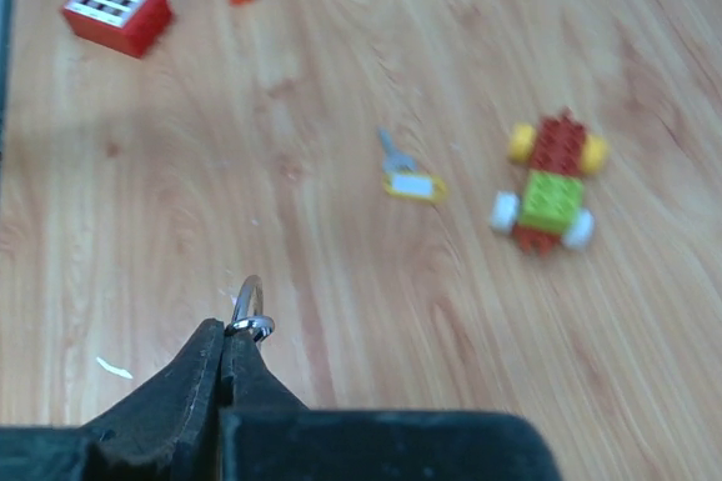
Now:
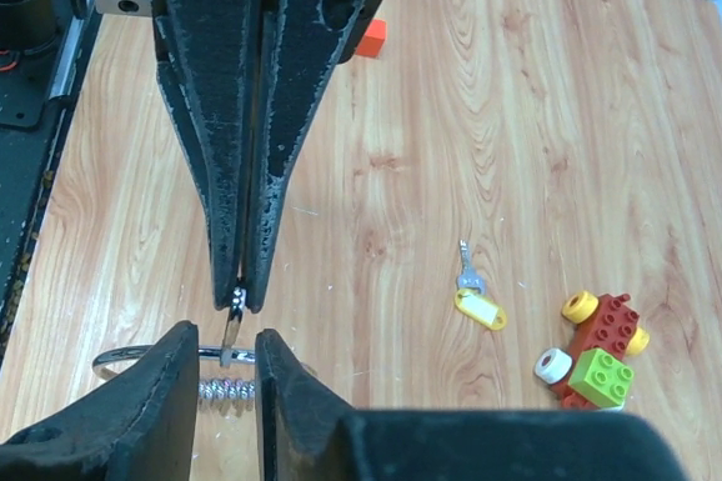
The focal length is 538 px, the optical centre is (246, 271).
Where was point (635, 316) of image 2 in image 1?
[580, 128]
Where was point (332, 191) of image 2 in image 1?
[238, 135]
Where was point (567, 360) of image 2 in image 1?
[510, 199]
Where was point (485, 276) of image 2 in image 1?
[413, 153]
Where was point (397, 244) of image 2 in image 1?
[313, 158]
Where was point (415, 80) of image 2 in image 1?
[296, 3]
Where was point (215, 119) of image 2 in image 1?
moved
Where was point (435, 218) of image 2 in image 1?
[346, 119]
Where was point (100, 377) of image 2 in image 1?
[65, 371]
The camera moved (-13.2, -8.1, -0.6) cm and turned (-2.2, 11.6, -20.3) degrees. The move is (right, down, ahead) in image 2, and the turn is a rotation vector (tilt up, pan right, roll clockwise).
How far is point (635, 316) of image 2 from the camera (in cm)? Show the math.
In image 1: (580, 128)
Lens distortion: small
Without the rotation = (580, 128) rotated by (2.2, -11.6, 20.3) degrees = (476, 217)
Disparity in x = 476 - 635 = -159 px
Pixels from centre = 476 - 246 = 230 px
Depth = (focal length * move right - pixels from centre * move ahead) / disparity = (538 * (-13.2) - 230 * (-0.6)) / (-159) = (-7101.6 - (-138)) / (-159) = -6963.6 / (-159) = 43.8 cm
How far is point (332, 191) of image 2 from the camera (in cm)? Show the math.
In image 1: (238, 135)
Lens distortion: small
Without the rotation = (238, 135) rotated by (2.2, -11.6, 20.3) degrees = (182, 97)
Disparity in x = 182 - 332 = -150 px
Pixels from centre = 182 - 246 = -64 px
Depth = (focal length * move right - pixels from centre * move ahead) / disparity = (538 * (-13.2) - (-64) * (-0.6)) / (-150) = (-7101.6 - 38.4) / (-150) = -7140 / (-150) = 47.6 cm
